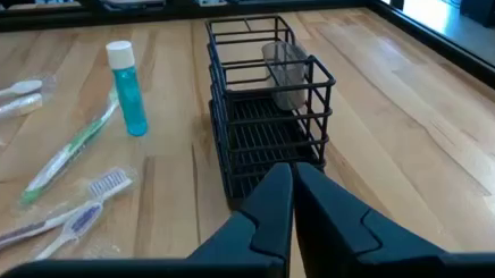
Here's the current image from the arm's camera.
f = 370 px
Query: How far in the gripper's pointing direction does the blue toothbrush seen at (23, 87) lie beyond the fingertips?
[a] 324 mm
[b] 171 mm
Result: [a]
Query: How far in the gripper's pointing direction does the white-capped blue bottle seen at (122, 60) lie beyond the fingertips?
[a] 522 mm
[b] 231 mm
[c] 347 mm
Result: [b]
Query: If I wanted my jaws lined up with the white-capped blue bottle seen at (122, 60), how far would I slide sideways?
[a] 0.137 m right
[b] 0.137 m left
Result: [b]
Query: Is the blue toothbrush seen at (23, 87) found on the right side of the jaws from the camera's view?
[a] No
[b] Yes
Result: [a]
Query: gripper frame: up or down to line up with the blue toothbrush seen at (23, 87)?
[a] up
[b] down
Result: [b]
